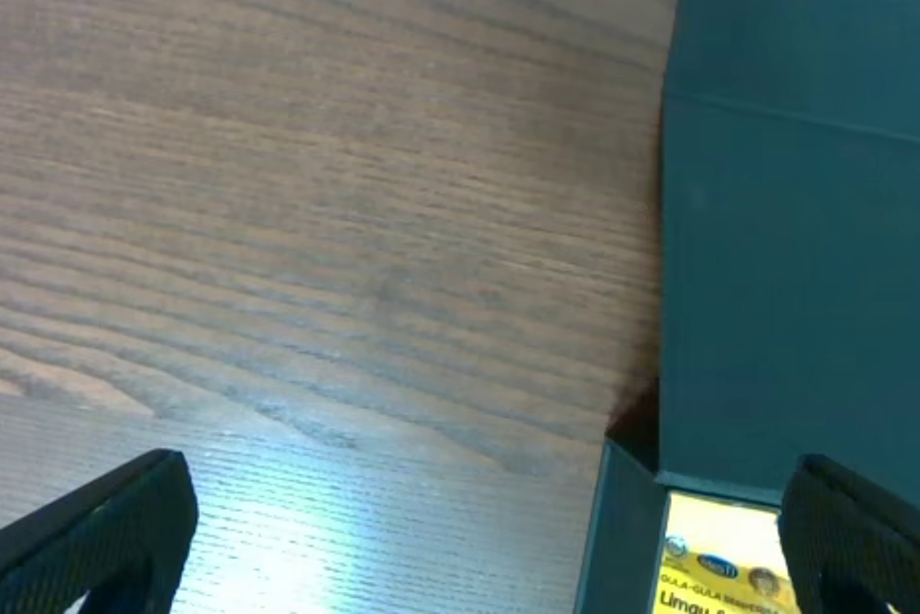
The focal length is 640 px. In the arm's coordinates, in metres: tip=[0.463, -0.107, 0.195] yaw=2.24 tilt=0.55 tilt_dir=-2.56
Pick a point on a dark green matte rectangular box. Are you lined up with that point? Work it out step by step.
Dark green matte rectangular box: pixel (887, 289)
Spot straight below the gripper: (457, 373)
Offset right in the image ~ 0.179 m
Offset up in the image ~ 0.038 m
Image right, in the arm's axes = (cos(yaw), sin(yaw)) = (cos(2.24), sin(2.24)) = (-0.620, 0.784)
Image up, in the arm's axes = (-sin(yaw), cos(yaw)) = (-0.784, -0.620)
Move = offset right * image right + offset up * image up = 0.179 * (-0.620, 0.784) + 0.038 * (-0.784, -0.620) = (-0.141, 0.117) m
New position = tip + move = (0.463, -0.107) + (-0.141, 0.117) = (0.322, 0.010) m
Distance to move = sqrt((-0.141)**2 + 0.117**2) = 0.183 m
Lined up (within 0.02 m)? 0.183 >= 0.02, so no
